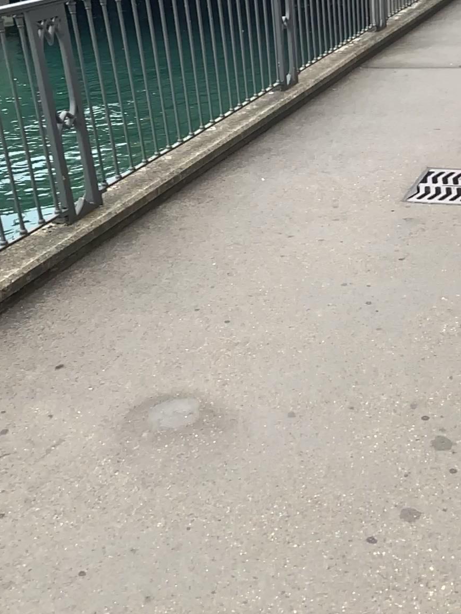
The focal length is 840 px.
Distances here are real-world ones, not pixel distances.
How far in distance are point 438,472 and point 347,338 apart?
2.60ft

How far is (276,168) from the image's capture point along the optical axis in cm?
483

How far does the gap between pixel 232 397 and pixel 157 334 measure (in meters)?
0.55

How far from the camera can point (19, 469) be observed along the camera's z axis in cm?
256

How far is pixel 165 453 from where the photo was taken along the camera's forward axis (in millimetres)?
2539

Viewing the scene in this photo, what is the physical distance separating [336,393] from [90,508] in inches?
32.8

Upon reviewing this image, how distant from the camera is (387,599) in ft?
6.42

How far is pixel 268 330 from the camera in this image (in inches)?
123

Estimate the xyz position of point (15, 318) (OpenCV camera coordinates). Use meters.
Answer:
(-0.85, 0.04, 3.44)

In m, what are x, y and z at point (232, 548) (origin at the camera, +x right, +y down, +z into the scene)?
(0.01, 0.59, 2.17)

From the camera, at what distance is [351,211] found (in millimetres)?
4113

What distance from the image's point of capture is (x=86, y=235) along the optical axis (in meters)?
4.13

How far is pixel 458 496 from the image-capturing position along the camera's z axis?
2221mm

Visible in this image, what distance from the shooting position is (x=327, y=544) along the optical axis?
2135mm

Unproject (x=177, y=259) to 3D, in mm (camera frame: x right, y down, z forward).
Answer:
(-238, -216, 3810)
